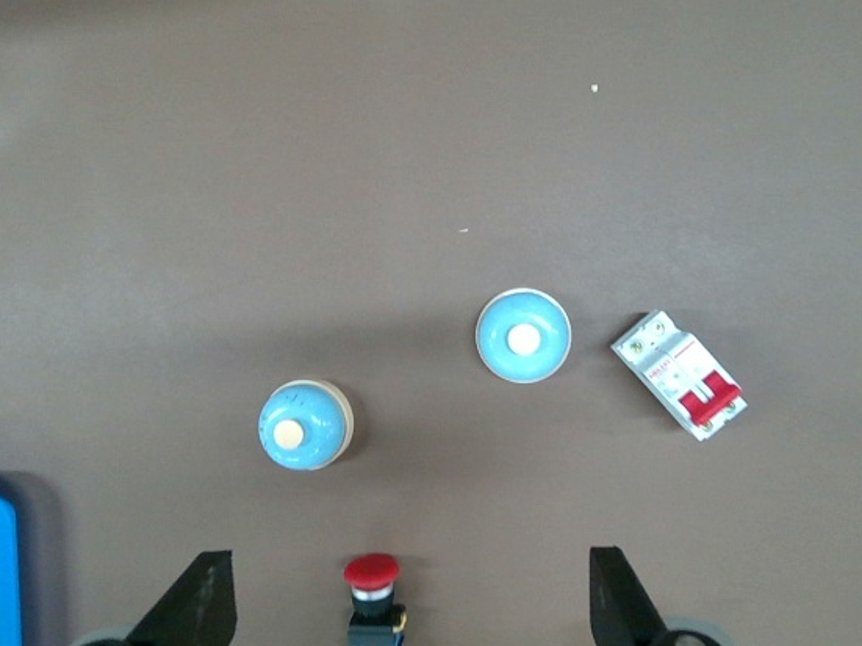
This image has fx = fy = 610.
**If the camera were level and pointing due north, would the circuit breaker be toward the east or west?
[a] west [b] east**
[b]

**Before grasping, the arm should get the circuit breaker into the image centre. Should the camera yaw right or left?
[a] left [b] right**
[b]

